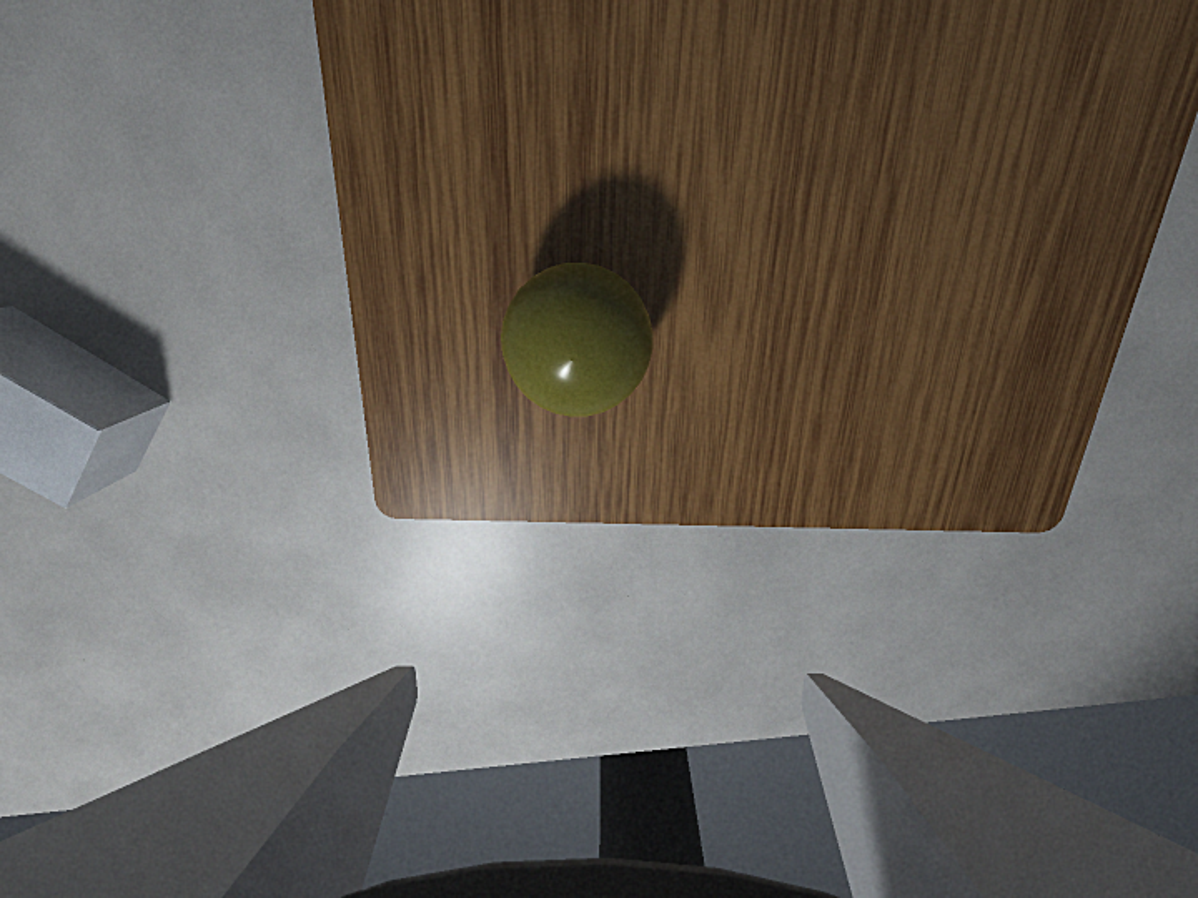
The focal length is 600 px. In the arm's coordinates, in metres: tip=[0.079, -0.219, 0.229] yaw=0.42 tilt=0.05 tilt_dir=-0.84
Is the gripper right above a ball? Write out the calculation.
Ball: at (576, 340)
Where the gripper would land: (605, 405)
Error right in the picture ≈ -0.011 m
Error up in the picture ≈ 0.029 m
Picture right, in the arm's axes = (cos(yaw), sin(yaw)) = (cos(0.42), sin(0.42)) = (0.913, 0.408)
Picture up, in the arm's axes = (-sin(yaw), cos(yaw)) = (-0.408, 0.913)
Move = error right * picture right + error up * picture up = -0.011 * (0.913, 0.408) + 0.029 * (-0.408, 0.913) = (-0.022, 0.022) m
Target = tip + move = (0.079, -0.219) + (-0.022, 0.022) = (0.057, -0.197) m
Distance to move = sqrt((-0.022)^2 + 0.022^2) = 0.031 m
Lined up (within 0.02 m)? 0.031 >= 0.02, so no
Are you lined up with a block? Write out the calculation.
Block: at (67, 414)
Where the gripper would land: (605, 405)
Error right in the picture ≈ -0.227 m
Error up in the picture ≈ -0.008 m
Picture right, in the arm's axes = (cos(yaw), sin(yaw)) = (cos(0.42), sin(0.42)) = (0.913, 0.408)
Picture up, in the arm's axes = (-sin(yaw), cos(yaw)) = (-0.408, 0.913)
Move = error right * picture right + error up * picture up = -0.227 * (0.913, 0.408) + (-0.008) * (-0.408, 0.913) = (-0.204, -0.100) m
Target = tip + move = (0.079, -0.219) + (-0.204, -0.100) = (-0.125, -0.319) m
Distance to move = sqrt((-0.204)^2 + (-0.100)^2) = 0.227 m
Lined up (within 0.02 m)? 0.227 >= 0.02, so no
